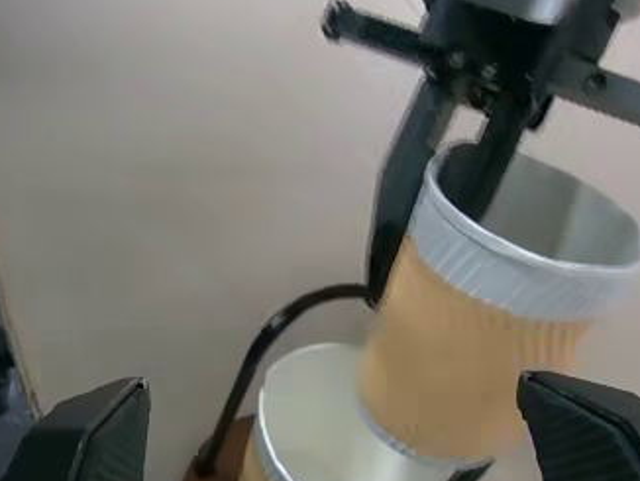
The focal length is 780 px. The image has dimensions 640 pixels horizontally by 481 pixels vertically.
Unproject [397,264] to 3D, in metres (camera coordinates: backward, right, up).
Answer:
(-0.244, 0.024, -0.008)

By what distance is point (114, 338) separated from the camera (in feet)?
1.291

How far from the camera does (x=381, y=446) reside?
0.277m

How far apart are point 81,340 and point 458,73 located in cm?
24.2

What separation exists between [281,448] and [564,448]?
7.63 inches

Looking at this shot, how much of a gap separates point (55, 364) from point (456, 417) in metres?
0.217

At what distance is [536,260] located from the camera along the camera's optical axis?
8.27 inches

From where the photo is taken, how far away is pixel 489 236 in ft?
0.696

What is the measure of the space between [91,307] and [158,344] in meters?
0.041

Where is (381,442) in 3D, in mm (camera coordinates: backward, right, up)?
(-277, 22, -73)

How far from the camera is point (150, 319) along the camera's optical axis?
408 mm

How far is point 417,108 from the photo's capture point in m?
0.253

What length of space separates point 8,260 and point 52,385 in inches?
3.18

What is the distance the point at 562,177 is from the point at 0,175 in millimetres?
317

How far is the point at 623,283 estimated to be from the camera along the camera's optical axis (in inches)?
8.75

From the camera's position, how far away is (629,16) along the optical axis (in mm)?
244

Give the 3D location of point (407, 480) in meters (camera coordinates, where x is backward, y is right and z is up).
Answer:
(-0.270, 0.031, -0.084)

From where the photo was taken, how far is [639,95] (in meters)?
0.227

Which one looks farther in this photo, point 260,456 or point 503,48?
point 260,456
